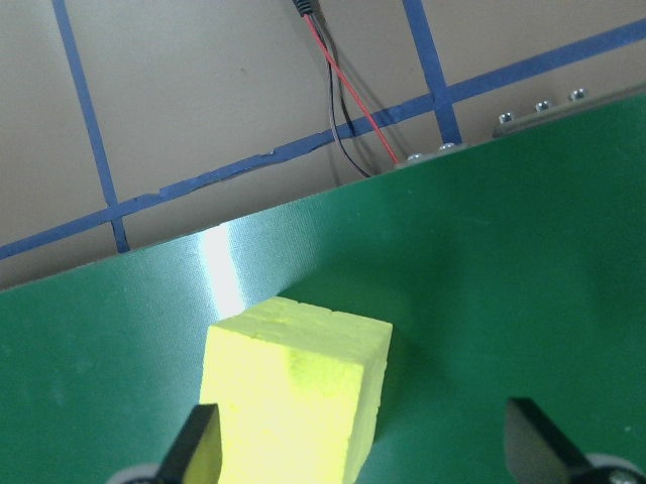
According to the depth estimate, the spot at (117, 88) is 32.7 cm from the camera.
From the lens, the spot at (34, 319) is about 26.9 cm away.
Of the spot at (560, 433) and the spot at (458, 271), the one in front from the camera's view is the spot at (560, 433).
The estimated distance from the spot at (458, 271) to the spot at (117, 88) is 26.9 cm.
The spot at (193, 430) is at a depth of 12.8 cm.
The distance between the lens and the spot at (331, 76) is 27.9 cm.
